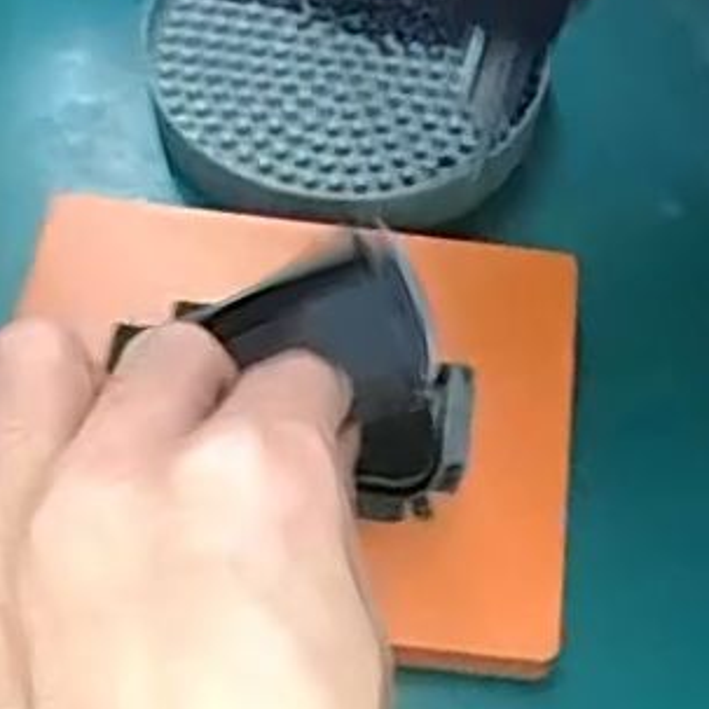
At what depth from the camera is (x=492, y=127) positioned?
36.8 centimetres

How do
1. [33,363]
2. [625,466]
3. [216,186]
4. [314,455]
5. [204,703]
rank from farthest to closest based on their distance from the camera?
[216,186] → [625,466] → [33,363] → [314,455] → [204,703]

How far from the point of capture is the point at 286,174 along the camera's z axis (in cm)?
36.1

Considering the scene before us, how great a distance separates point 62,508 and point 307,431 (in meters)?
0.04

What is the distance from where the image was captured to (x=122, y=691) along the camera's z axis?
180 millimetres

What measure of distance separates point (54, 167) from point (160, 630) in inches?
8.62

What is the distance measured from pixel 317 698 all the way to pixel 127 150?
0.23 meters

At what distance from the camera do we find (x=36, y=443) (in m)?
0.21

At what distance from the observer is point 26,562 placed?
191 mm

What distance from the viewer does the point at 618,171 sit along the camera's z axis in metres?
0.37

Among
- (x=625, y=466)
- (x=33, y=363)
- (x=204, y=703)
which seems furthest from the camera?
(x=625, y=466)

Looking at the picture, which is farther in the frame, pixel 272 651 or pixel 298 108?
pixel 298 108

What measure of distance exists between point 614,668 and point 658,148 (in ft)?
0.51

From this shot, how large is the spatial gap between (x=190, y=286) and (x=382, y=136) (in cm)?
7.6

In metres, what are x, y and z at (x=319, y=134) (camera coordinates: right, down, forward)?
(-0.010, -0.062, 0.368)

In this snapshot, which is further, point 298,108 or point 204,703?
point 298,108

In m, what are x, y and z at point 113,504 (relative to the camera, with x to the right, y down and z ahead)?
(-0.035, 0.022, 0.190)

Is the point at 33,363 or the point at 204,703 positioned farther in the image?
the point at 33,363

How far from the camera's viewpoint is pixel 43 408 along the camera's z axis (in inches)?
8.50

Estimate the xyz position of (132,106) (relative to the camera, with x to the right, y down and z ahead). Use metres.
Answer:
(-0.064, -0.071, 0.379)

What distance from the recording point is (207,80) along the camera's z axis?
37.5 cm

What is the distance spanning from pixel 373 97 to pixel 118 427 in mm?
191

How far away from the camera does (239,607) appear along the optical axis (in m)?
0.18
